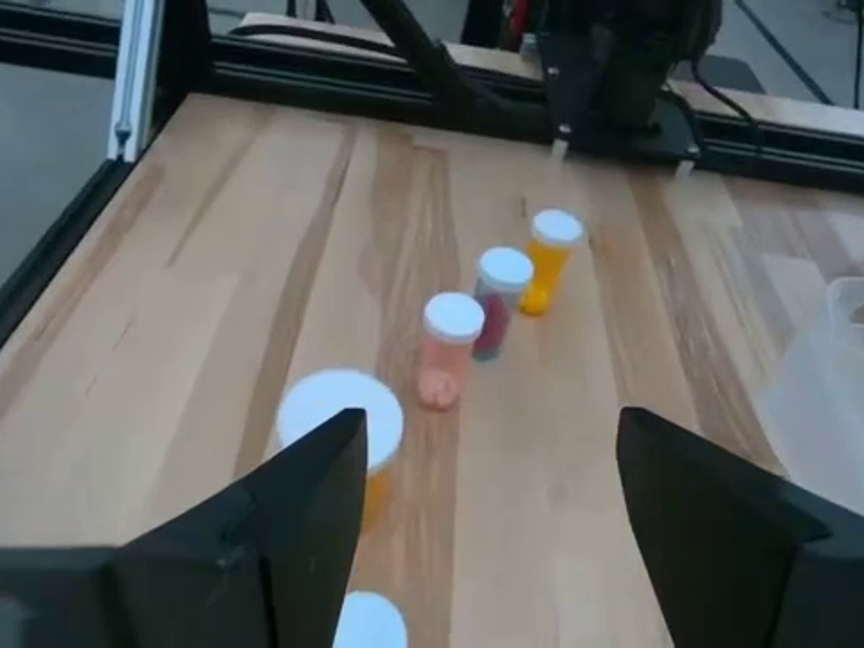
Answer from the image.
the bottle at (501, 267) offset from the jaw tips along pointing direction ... 183 mm
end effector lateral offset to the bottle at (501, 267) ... right: 30 mm
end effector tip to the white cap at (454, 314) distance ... 152 mm
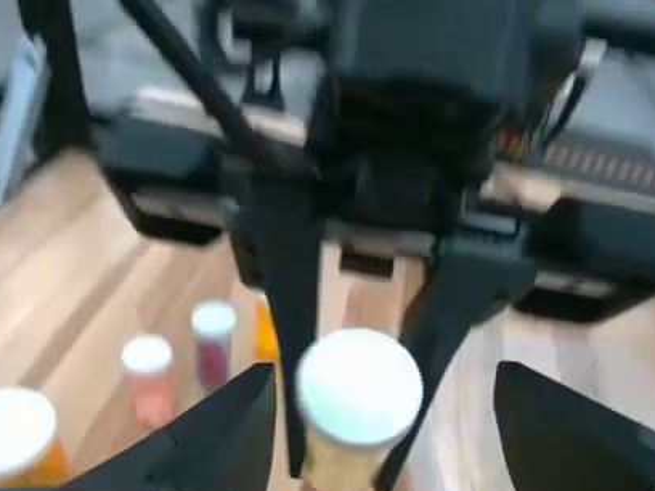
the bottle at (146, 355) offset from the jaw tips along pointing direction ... 162 mm
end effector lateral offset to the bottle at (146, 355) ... left: 106 mm
